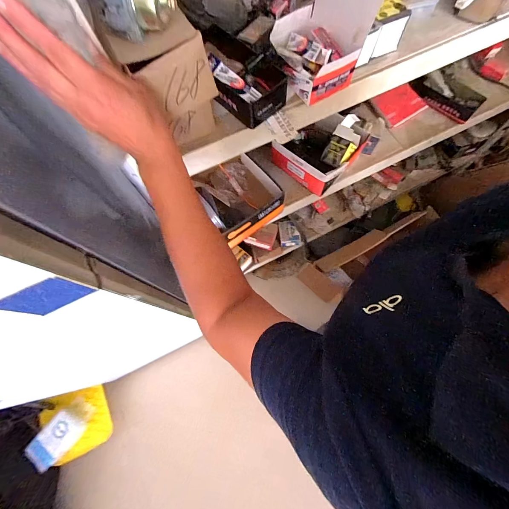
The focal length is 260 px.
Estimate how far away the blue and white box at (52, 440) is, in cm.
102.9
